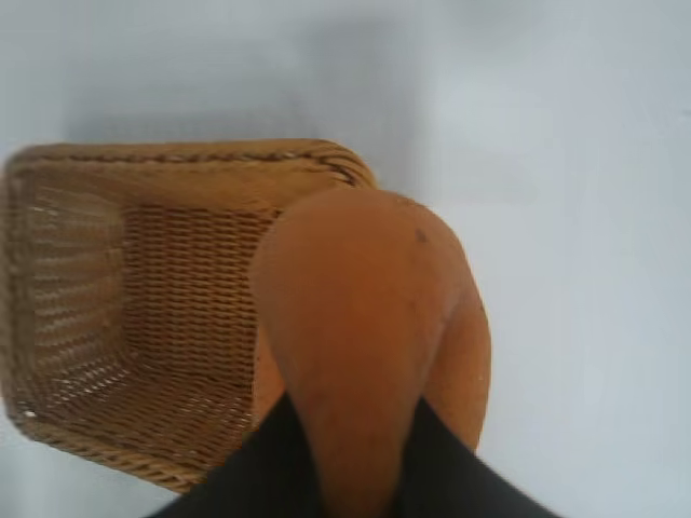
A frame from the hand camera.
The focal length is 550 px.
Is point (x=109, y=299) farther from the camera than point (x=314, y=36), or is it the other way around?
Point (x=109, y=299)
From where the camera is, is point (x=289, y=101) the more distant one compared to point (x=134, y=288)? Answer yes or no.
No
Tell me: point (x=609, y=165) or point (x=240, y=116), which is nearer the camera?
Point (x=609, y=165)
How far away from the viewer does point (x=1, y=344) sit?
Approx. 14.6 inches
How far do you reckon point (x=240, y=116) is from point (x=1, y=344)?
Approx. 8.7 inches
